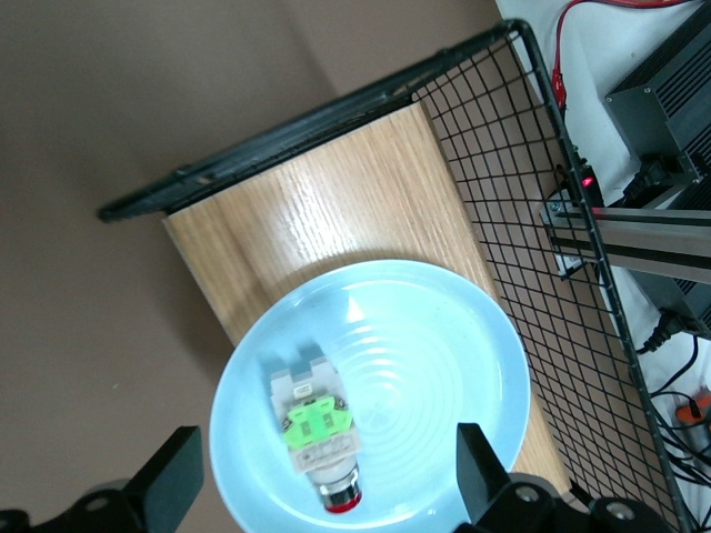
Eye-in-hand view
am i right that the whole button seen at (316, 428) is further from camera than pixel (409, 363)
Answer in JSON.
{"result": false}
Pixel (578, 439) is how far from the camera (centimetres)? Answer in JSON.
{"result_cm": 53.0}
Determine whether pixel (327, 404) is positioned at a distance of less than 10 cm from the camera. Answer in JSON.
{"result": false}
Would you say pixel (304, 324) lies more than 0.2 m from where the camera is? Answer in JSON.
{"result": true}
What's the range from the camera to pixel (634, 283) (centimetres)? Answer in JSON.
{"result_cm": 50.1}
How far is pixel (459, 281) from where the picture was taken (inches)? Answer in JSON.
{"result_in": 9.4}
